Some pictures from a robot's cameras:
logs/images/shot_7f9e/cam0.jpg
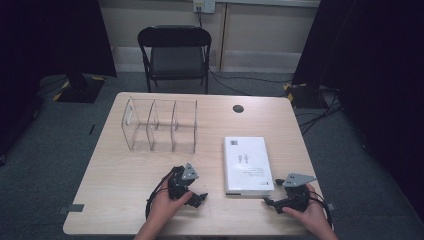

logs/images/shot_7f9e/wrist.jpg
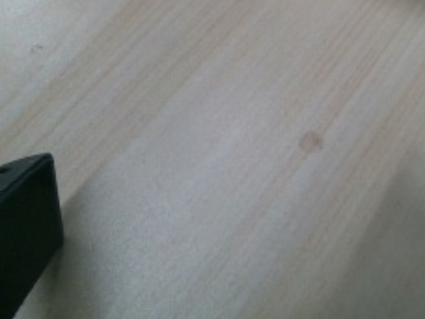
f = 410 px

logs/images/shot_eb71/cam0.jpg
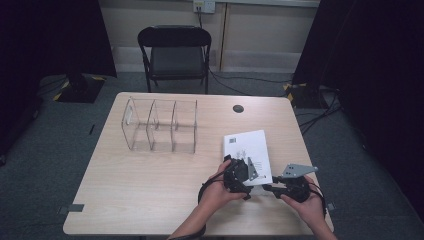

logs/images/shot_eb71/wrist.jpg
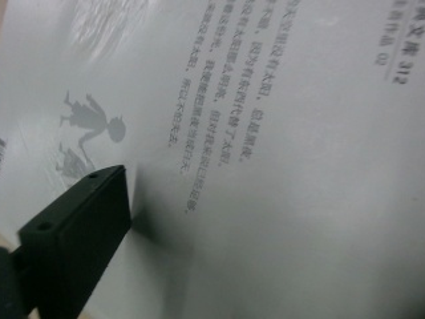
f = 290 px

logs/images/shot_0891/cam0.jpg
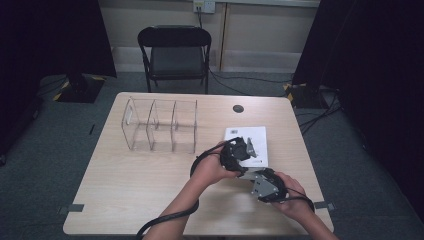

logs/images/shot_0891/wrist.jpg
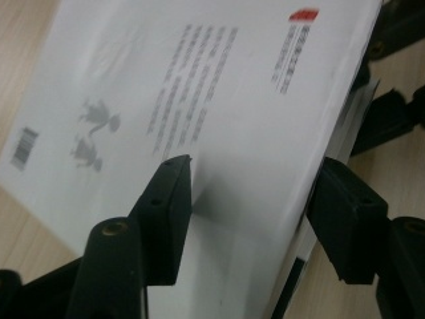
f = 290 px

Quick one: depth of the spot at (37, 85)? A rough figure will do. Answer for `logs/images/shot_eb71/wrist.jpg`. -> Around 12 cm.
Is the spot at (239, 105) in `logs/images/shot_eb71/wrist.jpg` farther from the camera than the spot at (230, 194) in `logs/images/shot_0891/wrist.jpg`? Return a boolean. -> False
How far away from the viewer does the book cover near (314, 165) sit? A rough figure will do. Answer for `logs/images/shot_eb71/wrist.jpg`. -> Around 6 cm.
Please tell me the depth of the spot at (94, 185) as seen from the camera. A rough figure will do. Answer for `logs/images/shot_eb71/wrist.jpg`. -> Around 7 cm.
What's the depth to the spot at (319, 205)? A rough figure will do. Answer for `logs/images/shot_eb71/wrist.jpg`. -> Around 6 cm.
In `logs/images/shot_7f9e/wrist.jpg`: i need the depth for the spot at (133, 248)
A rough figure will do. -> Around 10 cm.
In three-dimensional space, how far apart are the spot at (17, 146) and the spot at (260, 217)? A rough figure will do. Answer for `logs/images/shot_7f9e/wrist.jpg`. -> Around 7 cm.
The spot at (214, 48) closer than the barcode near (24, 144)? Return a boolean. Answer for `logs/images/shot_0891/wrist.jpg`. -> True
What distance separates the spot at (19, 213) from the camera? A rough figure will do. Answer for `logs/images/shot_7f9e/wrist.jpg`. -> Around 7 cm.
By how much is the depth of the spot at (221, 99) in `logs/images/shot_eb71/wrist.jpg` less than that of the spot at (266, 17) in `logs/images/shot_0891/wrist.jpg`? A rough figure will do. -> 4 cm.
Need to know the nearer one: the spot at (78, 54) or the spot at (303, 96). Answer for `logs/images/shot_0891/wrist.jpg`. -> The spot at (303, 96).
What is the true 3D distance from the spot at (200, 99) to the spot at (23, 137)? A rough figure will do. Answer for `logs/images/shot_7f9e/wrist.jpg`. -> Around 5 cm.
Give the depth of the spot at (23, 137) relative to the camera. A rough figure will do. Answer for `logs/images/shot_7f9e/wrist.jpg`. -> Around 11 cm.
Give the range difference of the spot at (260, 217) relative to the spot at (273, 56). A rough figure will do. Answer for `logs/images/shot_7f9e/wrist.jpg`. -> Around -2 cm.
